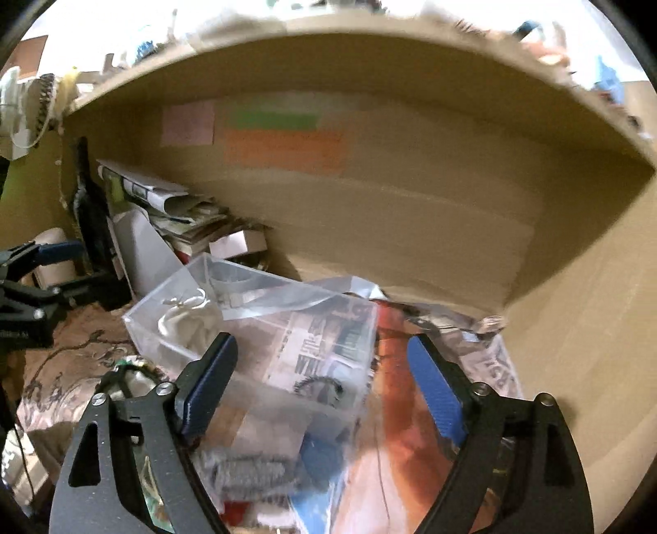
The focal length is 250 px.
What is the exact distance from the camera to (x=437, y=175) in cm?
30.6

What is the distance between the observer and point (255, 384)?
0.188 m

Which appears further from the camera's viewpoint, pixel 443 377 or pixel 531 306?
pixel 531 306

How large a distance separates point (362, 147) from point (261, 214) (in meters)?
0.202

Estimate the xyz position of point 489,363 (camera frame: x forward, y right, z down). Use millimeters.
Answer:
(316, 264, 145)

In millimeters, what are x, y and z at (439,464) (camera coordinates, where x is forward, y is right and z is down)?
(181, 120, 197)

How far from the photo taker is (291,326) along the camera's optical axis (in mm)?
352

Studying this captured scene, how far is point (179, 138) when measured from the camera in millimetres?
387

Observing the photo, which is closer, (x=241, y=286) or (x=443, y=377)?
(x=443, y=377)

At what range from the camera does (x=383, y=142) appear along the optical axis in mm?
309

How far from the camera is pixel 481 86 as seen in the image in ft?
0.504

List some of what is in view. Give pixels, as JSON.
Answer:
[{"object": "beaded bracelet", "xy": [318, 386]}]

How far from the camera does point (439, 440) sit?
211 millimetres

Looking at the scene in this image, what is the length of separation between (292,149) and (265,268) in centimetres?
19.4

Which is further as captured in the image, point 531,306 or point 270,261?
point 270,261

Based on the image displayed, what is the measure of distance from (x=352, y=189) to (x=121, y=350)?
1.329 ft

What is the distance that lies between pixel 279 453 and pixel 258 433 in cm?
3.0

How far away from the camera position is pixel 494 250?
0.322 metres
